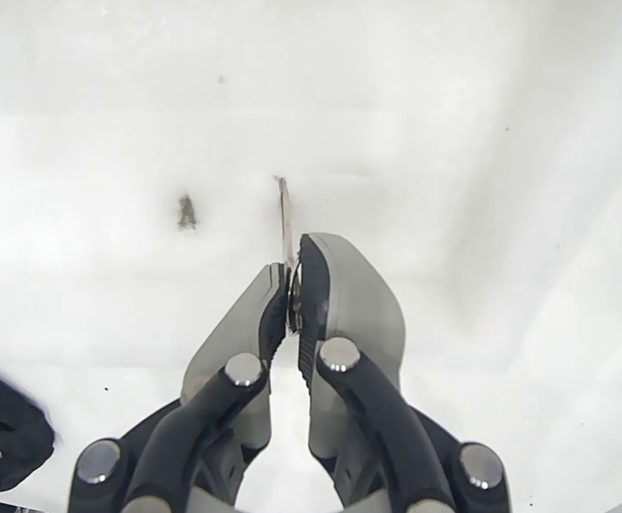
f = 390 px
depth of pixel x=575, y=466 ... 29 centimetres.
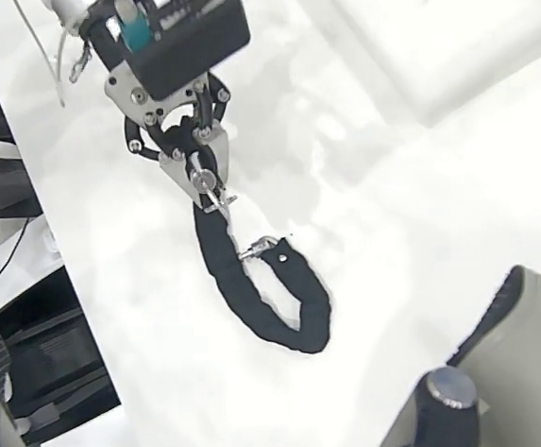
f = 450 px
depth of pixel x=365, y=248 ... 44 centimetres.
